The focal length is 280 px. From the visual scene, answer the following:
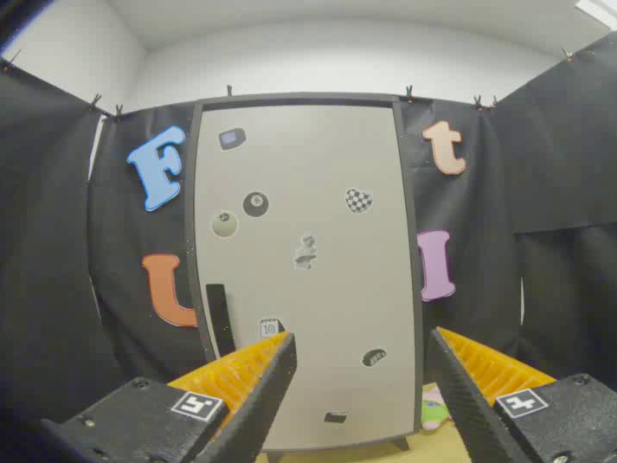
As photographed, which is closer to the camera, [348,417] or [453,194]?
[348,417]

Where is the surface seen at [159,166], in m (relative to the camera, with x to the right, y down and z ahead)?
(-0.695, -0.334, 1.148)

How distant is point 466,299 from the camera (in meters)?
1.139

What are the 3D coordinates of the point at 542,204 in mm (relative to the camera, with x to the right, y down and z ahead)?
(839, -117, 771)

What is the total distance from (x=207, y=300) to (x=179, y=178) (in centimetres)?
92.7

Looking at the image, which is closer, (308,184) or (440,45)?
(308,184)

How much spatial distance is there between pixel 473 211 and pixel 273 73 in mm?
1351

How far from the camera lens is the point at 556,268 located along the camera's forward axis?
2.405 ft

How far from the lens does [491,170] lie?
3.384 feet

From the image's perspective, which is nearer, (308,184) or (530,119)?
(308,184)

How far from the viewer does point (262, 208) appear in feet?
1.437

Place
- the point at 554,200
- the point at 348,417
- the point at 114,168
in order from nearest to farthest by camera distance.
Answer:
1. the point at 348,417
2. the point at 554,200
3. the point at 114,168

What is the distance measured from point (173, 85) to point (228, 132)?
57.67 inches

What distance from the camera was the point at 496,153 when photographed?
0.996m

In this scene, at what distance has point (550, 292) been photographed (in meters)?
0.756

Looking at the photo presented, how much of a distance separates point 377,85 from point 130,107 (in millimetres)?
1539

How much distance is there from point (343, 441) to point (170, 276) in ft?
3.054

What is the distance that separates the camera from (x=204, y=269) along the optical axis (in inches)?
16.68

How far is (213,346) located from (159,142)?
1175 mm

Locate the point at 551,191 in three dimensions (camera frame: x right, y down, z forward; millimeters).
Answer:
(840, -167, 715)

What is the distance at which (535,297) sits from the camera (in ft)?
2.742

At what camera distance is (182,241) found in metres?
1.096

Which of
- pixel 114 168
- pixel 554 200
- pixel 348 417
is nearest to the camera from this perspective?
pixel 348 417
